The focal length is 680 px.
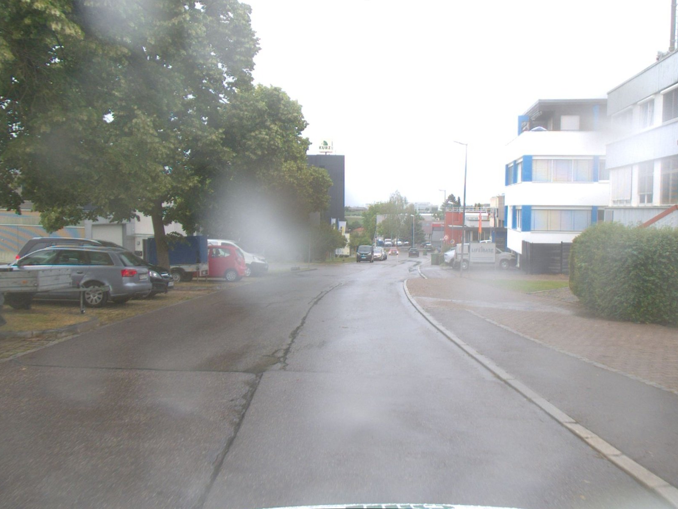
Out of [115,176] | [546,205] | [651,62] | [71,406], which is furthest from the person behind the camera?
[546,205]

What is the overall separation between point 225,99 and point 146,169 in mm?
9253

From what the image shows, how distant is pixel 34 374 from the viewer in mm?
8593

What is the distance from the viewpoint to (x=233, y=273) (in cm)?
3032

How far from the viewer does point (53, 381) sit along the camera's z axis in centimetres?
803

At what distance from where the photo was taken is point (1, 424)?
603cm

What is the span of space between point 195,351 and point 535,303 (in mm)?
11668

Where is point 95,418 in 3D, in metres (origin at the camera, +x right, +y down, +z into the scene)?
(-2.21, 1.42, 6.28)

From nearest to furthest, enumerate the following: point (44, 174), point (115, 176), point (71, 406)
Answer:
point (71, 406) < point (44, 174) < point (115, 176)

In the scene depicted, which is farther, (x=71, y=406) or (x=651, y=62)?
(x=71, y=406)

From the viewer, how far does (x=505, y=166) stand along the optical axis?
55945 millimetres

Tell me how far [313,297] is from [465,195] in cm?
1781

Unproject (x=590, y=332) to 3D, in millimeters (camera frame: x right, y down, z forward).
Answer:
(4887, 1441, 13141)

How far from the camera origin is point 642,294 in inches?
601

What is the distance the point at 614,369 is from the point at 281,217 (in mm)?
26978

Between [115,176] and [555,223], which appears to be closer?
[115,176]

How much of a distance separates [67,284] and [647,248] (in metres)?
13.1

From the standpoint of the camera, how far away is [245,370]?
8.96 metres

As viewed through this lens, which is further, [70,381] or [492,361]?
[492,361]

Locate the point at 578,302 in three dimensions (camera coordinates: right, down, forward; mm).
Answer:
(6863, 1309, 19396)

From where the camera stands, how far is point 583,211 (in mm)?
45622

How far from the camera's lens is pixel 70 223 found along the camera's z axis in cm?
2246

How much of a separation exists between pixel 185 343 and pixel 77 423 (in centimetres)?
515
